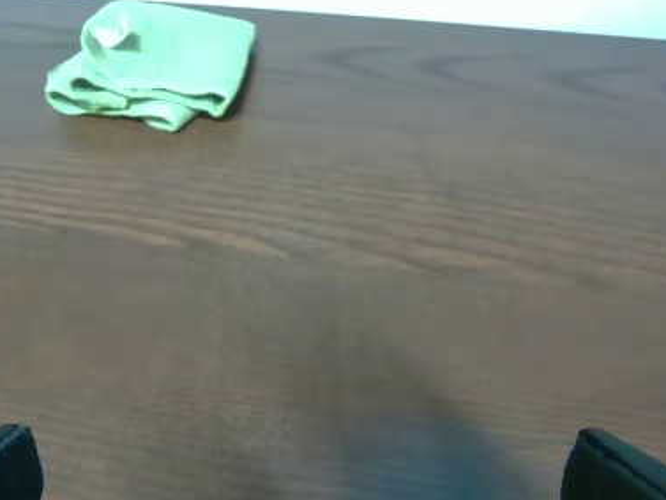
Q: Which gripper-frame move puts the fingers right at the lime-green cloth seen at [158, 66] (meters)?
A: Left 0.104 metres, up 0.011 metres, forward 0.373 metres.
